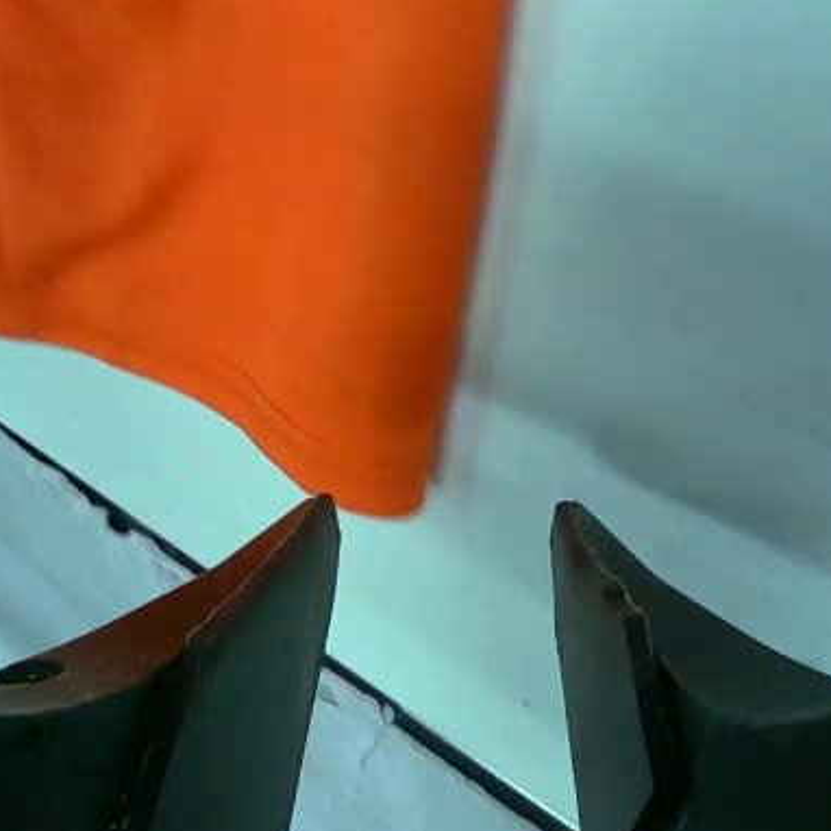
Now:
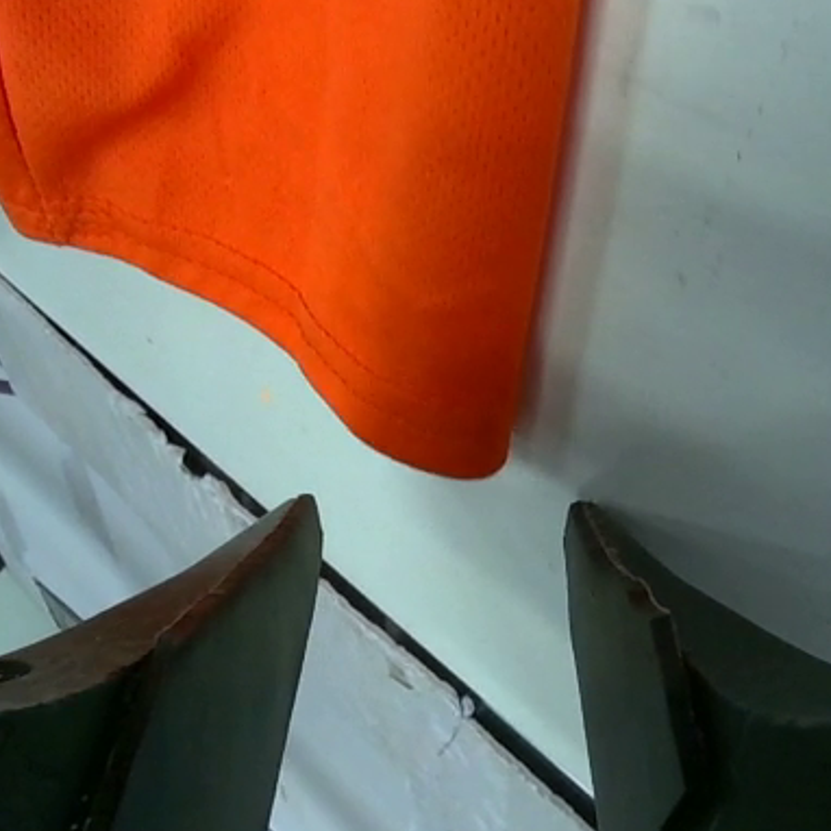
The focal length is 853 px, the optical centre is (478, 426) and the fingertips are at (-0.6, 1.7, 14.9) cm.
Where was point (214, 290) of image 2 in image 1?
[167, 375]
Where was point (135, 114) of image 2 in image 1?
[104, 240]
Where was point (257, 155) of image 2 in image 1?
[214, 273]
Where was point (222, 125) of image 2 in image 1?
[189, 250]
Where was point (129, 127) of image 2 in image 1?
[97, 250]
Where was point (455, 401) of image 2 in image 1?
[387, 462]
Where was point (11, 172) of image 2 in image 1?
out of view
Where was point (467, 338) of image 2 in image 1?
[397, 420]
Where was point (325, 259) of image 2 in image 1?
[277, 354]
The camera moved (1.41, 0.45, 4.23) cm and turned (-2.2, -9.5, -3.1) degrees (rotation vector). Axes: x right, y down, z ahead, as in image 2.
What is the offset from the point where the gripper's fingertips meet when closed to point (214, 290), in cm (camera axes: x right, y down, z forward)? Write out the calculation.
Same point in image 1: (167, 375)
Lens distortion: small
Corrected for the turn = (167, 375) rotated by (2.2, 9.5, 3.1) degrees = (323, 333)
Shift in x = 323 − 214 = 109 px
Pixels from centre = 323 − 478 = -155 px
Depth = (focal length × move right − pixels from centre × move ahead) ÷ shift = (853 × 1.41 − (-155) × 4.23) ÷ 109 = (1202.73 − (-655.65)) ÷ 109 = 1858.38 ÷ 109 = 17.0 cm
Right of the camera = (x − centre x) × depth ÷ focal length = (214 − 478) × 17.0 ÷ 853 = -5.3 cm
Down from the camera = (y − centre y) × depth ÷ focal length = (290 − 426) × 17.0 ÷ 853 = -2.7 cm
Offset = (right, down, depth) − fingertips = (-5.3, -2.7, 17.0) − (-0.6, 1.7, 14.9) = (-4.7, -4.4, 2.1) cm
Between the fingers? no
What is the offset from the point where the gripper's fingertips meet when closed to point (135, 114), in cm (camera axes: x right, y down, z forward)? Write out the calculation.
Same point in image 1: (104, 240)
Lens distortion: small
Corrected for the turn = (104, 240) rotated by (2.2, 9.5, 3.1) degrees = (271, 201)
Shift in x = 271 − 135 = 136 px
Pixels from centre = 271 − 478 = -207 px
Depth = (focal length × move right − pixels from centre × move ahead) ÷ shift = (853 × 1.41 − (-207) × 4.23) ÷ 136 = (1202.73 − (-875.61)) ÷ 136 = 2078.34 ÷ 136 = 15.3 cm
Right of the camera = (x − centre x) × depth ÷ focal length = (135 − 478) × 15.3 ÷ 853 = -6.2 cm
Down from the camera = (y − centre y) × depth ÷ focal length = (114 − 426) × 15.3 ÷ 853 = -5.6 cm
Offset = (right, down, depth) − fingertips = (-6.2, -5.6, 15.3) − (-0.6, 1.7, 14.9) = (-5.6, -7.3, 0.4) cm
Between the fingers? no
